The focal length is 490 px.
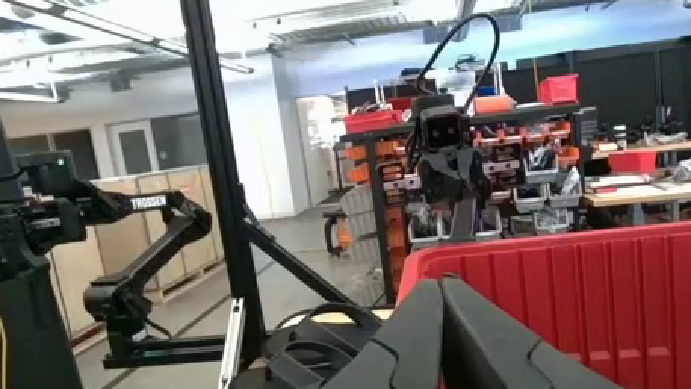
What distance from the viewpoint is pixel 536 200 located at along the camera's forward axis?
222.9 centimetres

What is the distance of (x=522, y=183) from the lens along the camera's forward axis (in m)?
2.251

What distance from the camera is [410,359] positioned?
0.065 m

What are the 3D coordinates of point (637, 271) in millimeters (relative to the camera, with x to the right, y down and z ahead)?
(308, 81, 485)

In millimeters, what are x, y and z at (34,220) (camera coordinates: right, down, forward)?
(-441, 38, 733)

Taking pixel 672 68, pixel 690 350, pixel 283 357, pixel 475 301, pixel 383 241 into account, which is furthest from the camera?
pixel 672 68

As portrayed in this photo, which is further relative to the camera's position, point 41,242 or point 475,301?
point 41,242

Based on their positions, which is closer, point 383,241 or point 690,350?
point 690,350

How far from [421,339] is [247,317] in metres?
0.790

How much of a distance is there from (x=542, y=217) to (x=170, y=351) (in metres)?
1.887

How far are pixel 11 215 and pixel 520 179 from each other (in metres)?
2.035

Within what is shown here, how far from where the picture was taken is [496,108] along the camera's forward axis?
2338mm

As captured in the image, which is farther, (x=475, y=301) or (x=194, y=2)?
(x=194, y=2)

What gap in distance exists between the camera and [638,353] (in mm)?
494

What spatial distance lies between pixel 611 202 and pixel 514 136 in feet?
1.721

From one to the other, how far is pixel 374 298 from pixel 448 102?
2621 mm

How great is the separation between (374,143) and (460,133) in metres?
2.101

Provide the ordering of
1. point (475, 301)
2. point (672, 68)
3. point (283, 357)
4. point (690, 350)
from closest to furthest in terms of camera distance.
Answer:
1. point (475, 301)
2. point (690, 350)
3. point (283, 357)
4. point (672, 68)

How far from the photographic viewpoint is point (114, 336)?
2.914ft

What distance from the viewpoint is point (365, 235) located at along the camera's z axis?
9.796 feet

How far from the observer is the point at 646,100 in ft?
13.557

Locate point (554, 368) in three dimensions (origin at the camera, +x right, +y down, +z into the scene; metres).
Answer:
(0.028, 0.023, 0.062)

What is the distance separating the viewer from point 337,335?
2.333 ft
